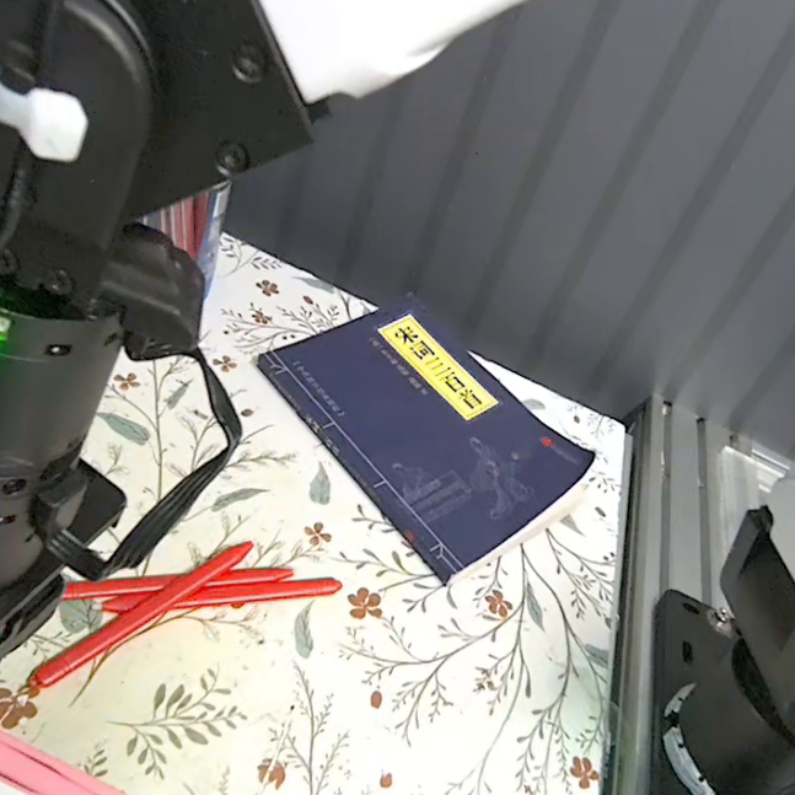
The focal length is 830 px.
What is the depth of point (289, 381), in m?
0.509
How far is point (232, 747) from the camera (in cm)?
34.1
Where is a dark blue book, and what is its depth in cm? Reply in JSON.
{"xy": [468, 473], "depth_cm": 49.4}
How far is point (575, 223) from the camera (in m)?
0.612
